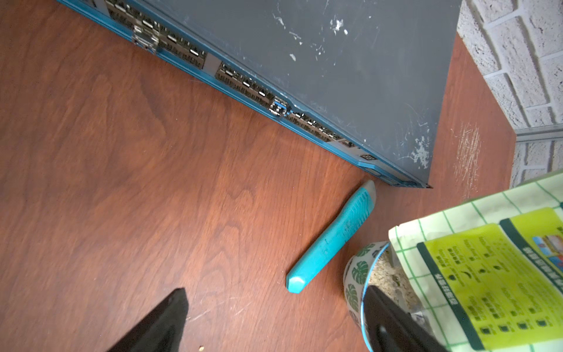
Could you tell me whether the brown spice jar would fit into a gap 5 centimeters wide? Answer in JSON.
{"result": null}
How wide must the gripper open to fit around the teal utility knife (centimeters)? Answer in JSON.
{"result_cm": 2.8}
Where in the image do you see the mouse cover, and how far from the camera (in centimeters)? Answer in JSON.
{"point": null, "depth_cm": null}
